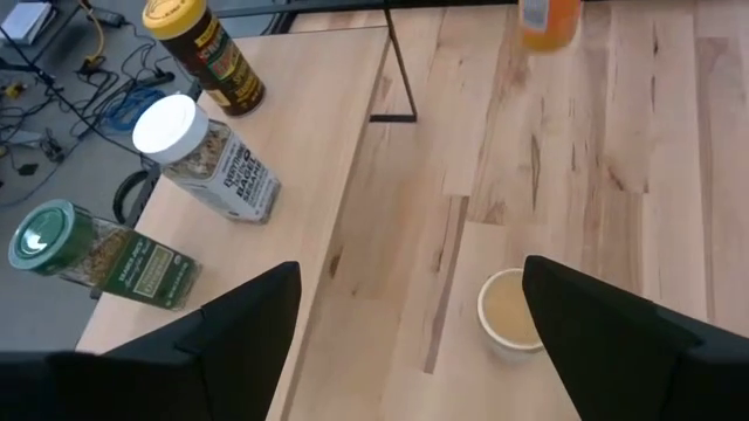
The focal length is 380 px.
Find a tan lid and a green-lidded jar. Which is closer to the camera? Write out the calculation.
Tan lid: at (172, 16), depth ≈ 28.3 cm
Green-lidded jar: at (68, 244), depth ≈ 21.2 cm
Depths: 21.2 < 28.3
Answer: green-lidded jar
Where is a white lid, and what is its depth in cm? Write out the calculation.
Pixel: (170, 130)
Opposite edges: (144, 153), (196, 105)
Size in the image = √((196 - 144)² + (153 - 105)²) = 71 px
Physical size ≈ 4.2 cm
Distance = focal length × physical size / size in the image = 380 × 4.2 / 71 = 22.5 cm
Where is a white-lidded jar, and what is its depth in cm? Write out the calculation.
Pixel: (206, 159)
Opposite edges: (144, 112), (271, 206)
Size in the image = √((271 - 144)² + (206 - 112)²) = 158 px
Physical size ≈ 10.9 cm
Distance = focal length × physical size / size in the image = 380 × 10.9 / 158 = 26.2 cm
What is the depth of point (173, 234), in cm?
33.1
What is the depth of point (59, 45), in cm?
234.9
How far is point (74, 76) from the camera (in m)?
2.158
